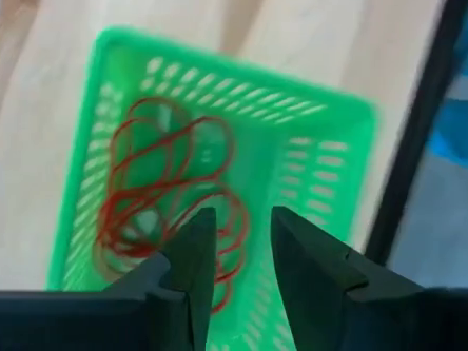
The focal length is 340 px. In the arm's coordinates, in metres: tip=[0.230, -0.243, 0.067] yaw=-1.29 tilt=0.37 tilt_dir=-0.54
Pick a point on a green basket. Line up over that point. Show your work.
Green basket: at (194, 172)
Where the gripper would land: (198, 186)
Error right in the picture ≈ -0.002 m
Error up in the picture ≈ 0.008 m
Picture right, in the arm's axes = (cos(yaw), sin(yaw)) = (cos(-1.29), sin(-1.29)) = (0.277, -0.961)
Picture up, in the arm's axes = (-sin(yaw), cos(yaw)) = (0.961, 0.277)
Move = error right × picture right + error up × picture up = -0.002 × (0.277, -0.961) + 0.008 × (0.961, 0.277) = (0.007, 0.004) m
Goal = tip + move = (0.230, -0.243) + (0.007, 0.004) = (0.237, -0.239) m
Length of the move = √(0.007² + 0.004²) = 0.008 m
Lined up before moving (within 0.02 m)? 0.008 < 0.02, so yes
